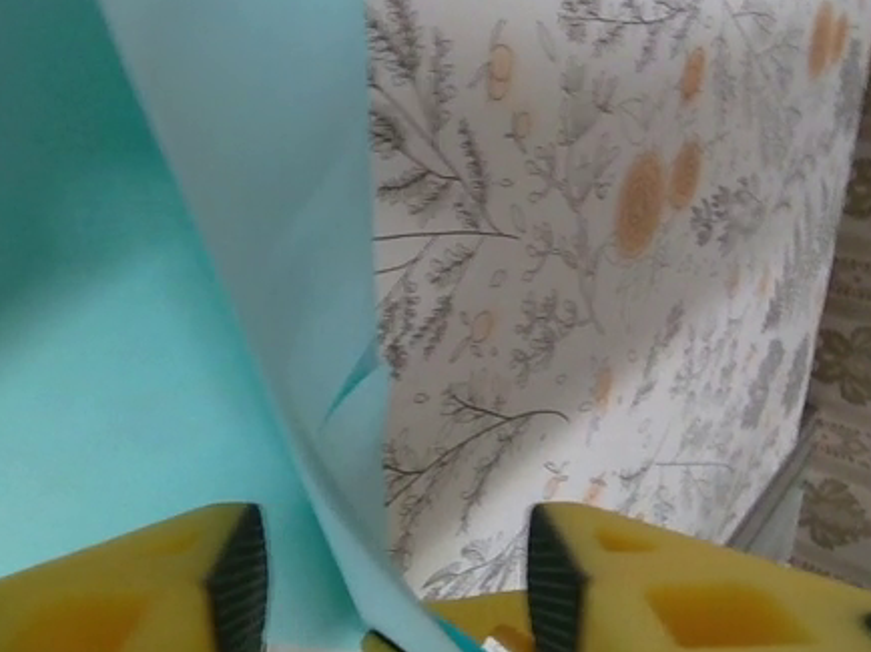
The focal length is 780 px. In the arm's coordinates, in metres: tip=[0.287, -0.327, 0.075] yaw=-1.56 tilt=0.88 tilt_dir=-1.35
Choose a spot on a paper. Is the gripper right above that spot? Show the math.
Paper: pixel (75, 231)
Going straight down, the gripper lands at: (125, 395)
Offset right in the image ≈ -0.005 m
Offset up in the image ≈ 0.030 m
Image right, in the arm's axes = (cos(yaw), sin(yaw)) = (cos(-1.56), sin(-1.56)) = (0.011, -1.000)
Image up, in the arm's axes = (-sin(yaw), cos(yaw)) = (1.000, 0.011)
Move = offset right × image right + offset up × image up = -0.005 × (0.011, -1.000) + 0.030 × (1.000, 0.011) = (0.030, 0.005) m
New position = tip + move = (0.287, -0.327) + (0.030, 0.005) = (0.317, -0.322) m
Distance to move = √(0.030² + 0.005²) = 0.030 m
Lined up (within 0.02 m)? 0.030 ≥ 0.02, so no
